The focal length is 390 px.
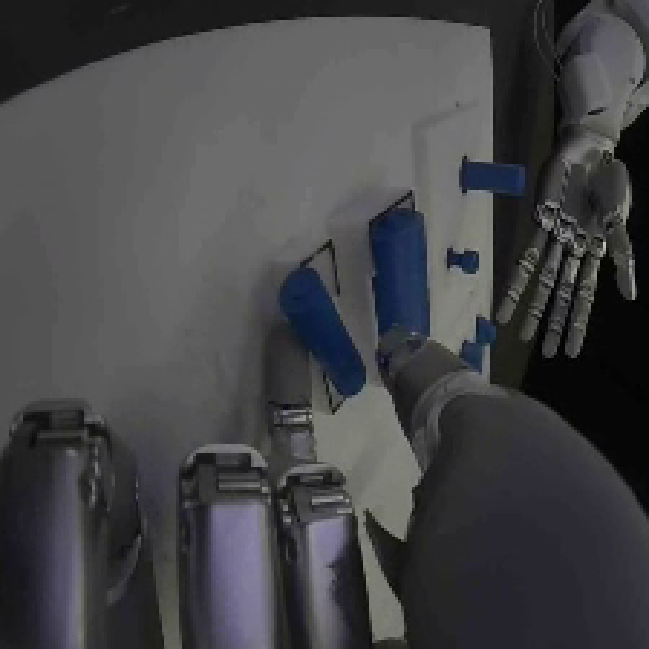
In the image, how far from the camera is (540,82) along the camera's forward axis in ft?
1.532

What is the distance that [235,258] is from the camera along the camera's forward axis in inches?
5.18

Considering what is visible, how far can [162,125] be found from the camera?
0.349 feet

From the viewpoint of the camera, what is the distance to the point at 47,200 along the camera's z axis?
3.33 inches

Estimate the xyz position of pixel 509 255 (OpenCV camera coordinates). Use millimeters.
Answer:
(214, -72, 425)

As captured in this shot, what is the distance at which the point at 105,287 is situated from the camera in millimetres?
98

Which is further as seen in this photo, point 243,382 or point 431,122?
point 431,122

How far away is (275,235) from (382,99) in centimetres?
8.8

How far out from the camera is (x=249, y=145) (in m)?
0.130

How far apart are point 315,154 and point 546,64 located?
54.3 cm

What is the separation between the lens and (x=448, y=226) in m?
0.256

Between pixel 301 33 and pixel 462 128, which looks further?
pixel 462 128

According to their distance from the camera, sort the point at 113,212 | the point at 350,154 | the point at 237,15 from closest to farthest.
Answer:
the point at 113,212 < the point at 237,15 < the point at 350,154

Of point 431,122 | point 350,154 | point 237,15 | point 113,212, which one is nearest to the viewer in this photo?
point 113,212

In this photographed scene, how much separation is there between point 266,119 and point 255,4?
3.5 cm

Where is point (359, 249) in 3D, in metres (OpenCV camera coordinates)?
(0.016, -0.029, 0.184)

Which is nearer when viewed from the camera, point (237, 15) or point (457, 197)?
point (237, 15)

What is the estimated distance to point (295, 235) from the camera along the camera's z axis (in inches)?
5.97

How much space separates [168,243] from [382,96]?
12.5 cm

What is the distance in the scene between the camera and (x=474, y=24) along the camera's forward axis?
26.6 cm

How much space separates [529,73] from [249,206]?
0.453 m

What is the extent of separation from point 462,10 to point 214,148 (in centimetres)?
23.1

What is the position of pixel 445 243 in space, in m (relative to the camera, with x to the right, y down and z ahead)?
(0.081, -0.046, 0.257)
